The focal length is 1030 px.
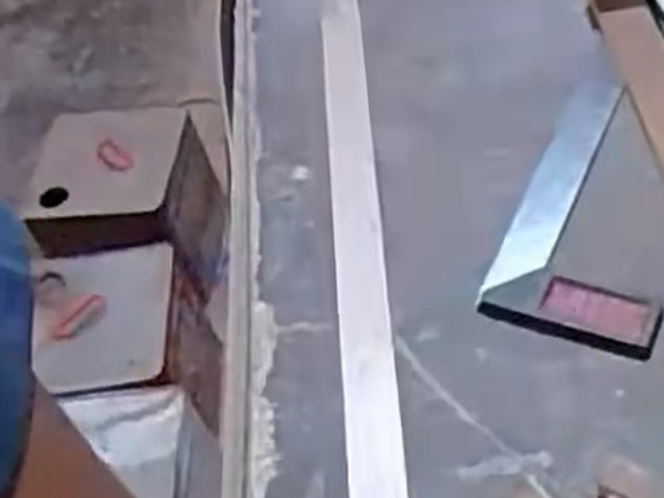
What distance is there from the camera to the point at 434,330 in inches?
29.28

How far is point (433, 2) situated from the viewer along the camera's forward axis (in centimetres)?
106.3

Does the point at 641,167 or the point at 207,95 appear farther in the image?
the point at 207,95

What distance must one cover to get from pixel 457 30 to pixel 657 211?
15.15 inches

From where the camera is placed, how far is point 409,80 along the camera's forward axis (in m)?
0.886

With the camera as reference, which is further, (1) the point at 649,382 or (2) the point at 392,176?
(2) the point at 392,176

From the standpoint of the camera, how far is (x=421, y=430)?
26.98 inches

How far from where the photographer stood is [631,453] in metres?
0.628

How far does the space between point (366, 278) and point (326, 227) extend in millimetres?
66

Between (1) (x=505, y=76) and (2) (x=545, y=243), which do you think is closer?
(2) (x=545, y=243)

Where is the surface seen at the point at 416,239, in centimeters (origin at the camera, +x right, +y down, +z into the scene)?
(6.7, -0.8, 81.2)

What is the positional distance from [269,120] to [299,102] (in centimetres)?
3.8

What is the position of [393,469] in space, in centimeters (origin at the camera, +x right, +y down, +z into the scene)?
(4.1, 14.3, 68.4)

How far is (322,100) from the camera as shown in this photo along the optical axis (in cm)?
86.6

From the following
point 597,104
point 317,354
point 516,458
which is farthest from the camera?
point 597,104

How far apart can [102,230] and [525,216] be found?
1.200 meters

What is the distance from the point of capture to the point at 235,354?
2.688 ft

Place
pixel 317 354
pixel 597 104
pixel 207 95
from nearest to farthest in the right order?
1. pixel 317 354
2. pixel 597 104
3. pixel 207 95

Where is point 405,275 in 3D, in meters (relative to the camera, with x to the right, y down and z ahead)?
(0.057, 0.020, 0.788)

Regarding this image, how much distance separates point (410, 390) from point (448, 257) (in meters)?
0.124

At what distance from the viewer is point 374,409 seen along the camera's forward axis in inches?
27.65

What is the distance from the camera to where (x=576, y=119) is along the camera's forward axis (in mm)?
818

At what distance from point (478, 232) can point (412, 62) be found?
0.183 metres
